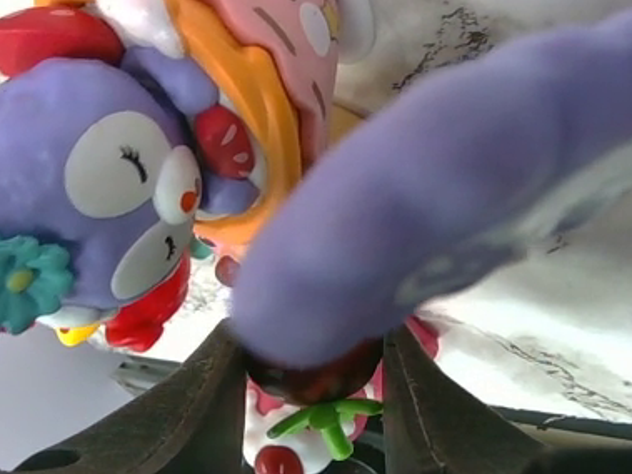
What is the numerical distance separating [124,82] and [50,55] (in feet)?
0.04

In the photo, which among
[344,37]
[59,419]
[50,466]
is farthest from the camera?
[59,419]

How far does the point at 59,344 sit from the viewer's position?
61.7cm

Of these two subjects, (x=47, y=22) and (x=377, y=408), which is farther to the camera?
(x=377, y=408)

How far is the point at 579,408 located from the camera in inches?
7.00

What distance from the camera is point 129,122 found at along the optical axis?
8.7cm

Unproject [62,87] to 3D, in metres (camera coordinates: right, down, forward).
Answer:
(-0.032, -0.019, 0.085)

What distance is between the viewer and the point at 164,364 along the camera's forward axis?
558mm

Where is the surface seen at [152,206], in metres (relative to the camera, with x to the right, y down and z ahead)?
(-0.022, -0.004, 0.091)

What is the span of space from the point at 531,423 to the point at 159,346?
290 millimetres

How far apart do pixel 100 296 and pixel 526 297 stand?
0.340ft

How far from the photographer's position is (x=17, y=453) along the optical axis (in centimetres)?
58.9

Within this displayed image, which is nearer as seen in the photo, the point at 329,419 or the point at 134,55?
the point at 134,55

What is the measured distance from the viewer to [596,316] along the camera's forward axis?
14.5 cm

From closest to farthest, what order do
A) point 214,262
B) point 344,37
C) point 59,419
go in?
point 344,37, point 214,262, point 59,419

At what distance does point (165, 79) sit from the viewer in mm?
90

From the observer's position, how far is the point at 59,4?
0.308ft

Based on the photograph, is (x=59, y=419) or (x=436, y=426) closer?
(x=436, y=426)

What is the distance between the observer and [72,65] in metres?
0.09

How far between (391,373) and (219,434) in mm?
36

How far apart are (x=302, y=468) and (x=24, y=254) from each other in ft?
0.36

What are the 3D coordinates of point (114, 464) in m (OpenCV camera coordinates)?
(-0.023, 0.025, 0.073)
